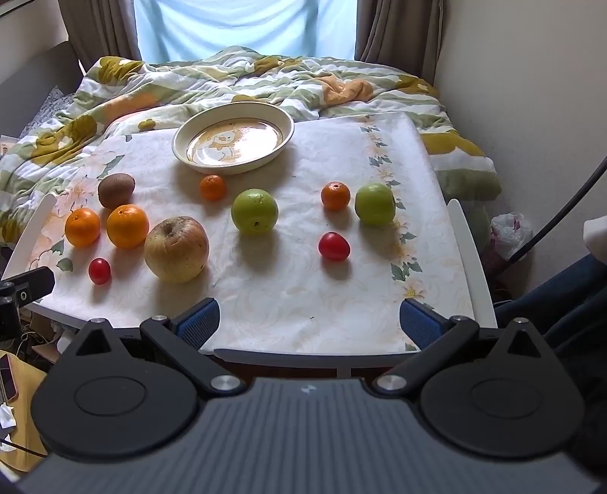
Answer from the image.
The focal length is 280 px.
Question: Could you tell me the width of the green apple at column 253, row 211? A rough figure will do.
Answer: about 5 centimetres

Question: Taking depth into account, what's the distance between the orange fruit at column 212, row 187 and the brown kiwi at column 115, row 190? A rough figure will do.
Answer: about 15 centimetres

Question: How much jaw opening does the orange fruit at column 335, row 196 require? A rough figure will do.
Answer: about 4 centimetres

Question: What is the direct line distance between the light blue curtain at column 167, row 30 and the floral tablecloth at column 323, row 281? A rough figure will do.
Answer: about 176 centimetres

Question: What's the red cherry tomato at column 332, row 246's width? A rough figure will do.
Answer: about 3 centimetres

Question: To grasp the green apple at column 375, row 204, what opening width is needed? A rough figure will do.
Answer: about 5 centimetres

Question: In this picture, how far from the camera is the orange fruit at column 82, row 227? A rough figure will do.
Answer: about 29 centimetres

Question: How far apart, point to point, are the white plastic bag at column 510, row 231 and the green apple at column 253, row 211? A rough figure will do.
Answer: about 76 centimetres

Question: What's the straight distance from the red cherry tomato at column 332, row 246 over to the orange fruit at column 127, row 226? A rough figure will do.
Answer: about 24 centimetres

